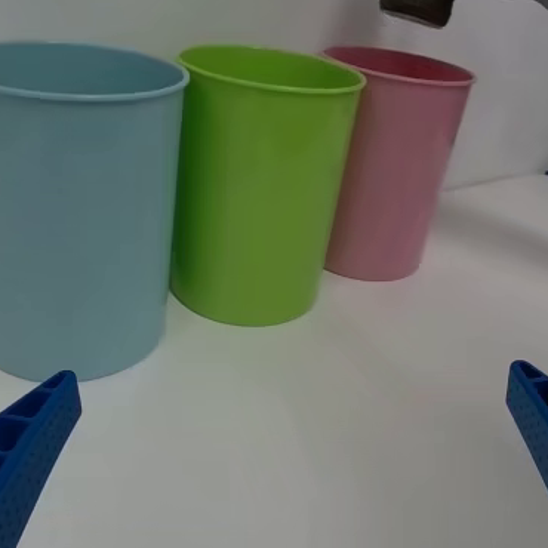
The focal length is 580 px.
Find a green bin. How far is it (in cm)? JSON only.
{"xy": [262, 159], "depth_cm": 43.8}
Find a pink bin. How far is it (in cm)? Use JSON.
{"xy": [408, 122], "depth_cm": 52.7}
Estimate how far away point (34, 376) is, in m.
0.409
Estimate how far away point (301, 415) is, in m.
0.410
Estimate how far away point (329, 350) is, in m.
0.484
